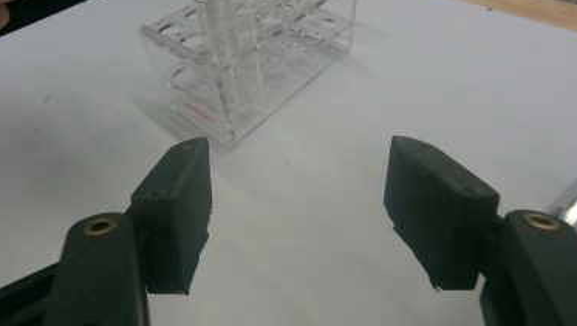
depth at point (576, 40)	31.4 cm.
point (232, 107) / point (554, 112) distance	24.1 cm.
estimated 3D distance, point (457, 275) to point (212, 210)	16.4 cm.
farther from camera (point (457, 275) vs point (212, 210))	Point (212, 210).
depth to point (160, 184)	7.7 cm.
